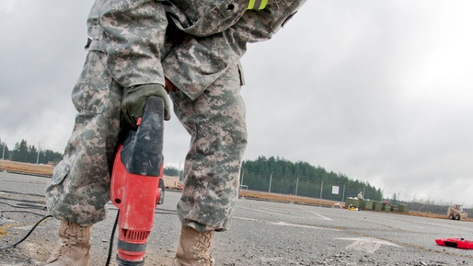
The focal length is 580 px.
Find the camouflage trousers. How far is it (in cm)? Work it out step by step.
Pixel: (199, 165)
Opposite edges: (63, 156), (247, 143)
Size in pixels = √((247 - 63)² + (156 - 143)²) = 184 px
Actual size ≈ 52.1 cm
Distance from the camera = focal length · actual size / size in pixels = 580 · 52.1 / 184 = 164.2 cm
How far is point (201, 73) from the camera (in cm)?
162.0
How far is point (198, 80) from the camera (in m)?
1.612
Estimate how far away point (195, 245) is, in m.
1.616
